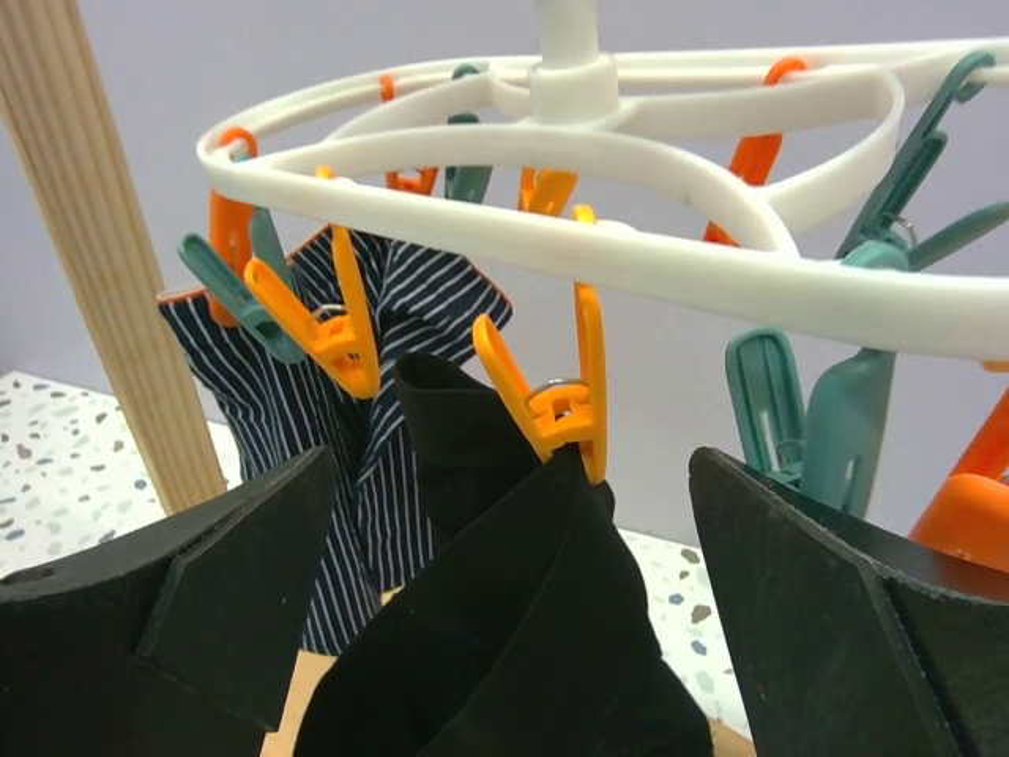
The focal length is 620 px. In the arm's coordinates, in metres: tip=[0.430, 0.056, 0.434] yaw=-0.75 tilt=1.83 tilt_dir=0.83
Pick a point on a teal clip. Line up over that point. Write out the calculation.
Teal clip: at (467, 182)
Where the gripper would land: (503, 564)
Offset right in the picture ≈ -0.020 m
Offset up in the picture ≈ 0.149 m
Picture right, in the arm's axes = (cos(yaw), sin(yaw)) = (cos(-0.75), sin(-0.75)) = (0.732, -0.682)
Picture up, in the arm's axes = (-sin(yaw), cos(yaw)) = (0.682, 0.732)
Move = offset right × picture right + offset up × picture up = -0.020 × (0.732, -0.682) + 0.149 × (0.682, 0.732) = (0.087, 0.123) m
Goal = tip + move = (0.430, 0.056) + (0.087, 0.123) = (0.517, 0.179) m
Length of the move = √(0.087² + 0.123²) = 0.151 m
Lined up before the move (within 0.02 m)? 0.151 ≥ 0.02, so no
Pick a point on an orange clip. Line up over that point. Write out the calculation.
Orange clip: at (558, 413)
Where the gripper would land: (503, 564)
Offset right in the picture ≈ 0.011 m
Offset up in the picture ≈ 0.010 m
Picture right, in the arm's axes = (cos(yaw), sin(yaw)) = (cos(-0.75), sin(-0.75)) = (0.732, -0.682)
Picture up, in the arm's axes = (-sin(yaw), cos(yaw)) = (0.682, 0.732)
Move = offset right × picture right + offset up × picture up = 0.011 × (0.732, -0.682) + 0.010 × (0.682, 0.732) = (0.015, 0.000) m
Goal = tip + move = (0.430, 0.056) + (0.015, 0.000) = (0.445, 0.056) m
Length of the move = √(0.015² + 0.000²) = 0.015 m
Lined up before the move (within 0.02 m)? 0.015 < 0.02, so yes
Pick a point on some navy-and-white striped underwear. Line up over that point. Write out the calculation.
Navy-and-white striped underwear: at (281, 409)
Where the gripper would land: (503, 564)
Offset right in the picture ≈ -0.103 m
Offset up in the picture ≈ 0.115 m
Picture right, in the arm's axes = (cos(yaw), sin(yaw)) = (cos(-0.75), sin(-0.75)) = (0.732, -0.682)
Picture up, in the arm's axes = (-sin(yaw), cos(yaw)) = (0.682, 0.732)
Move = offset right × picture right + offset up × picture up = -0.103 × (0.732, -0.682) + 0.115 × (0.682, 0.732) = (0.003, 0.154) m
Goal = tip + move = (0.430, 0.056) + (0.003, 0.154) = (0.433, 0.210) m
Length of the move = √(0.003² + 0.154²) = 0.154 m
Lined up before the move (within 0.02 m)? 0.154 ≥ 0.02, so no
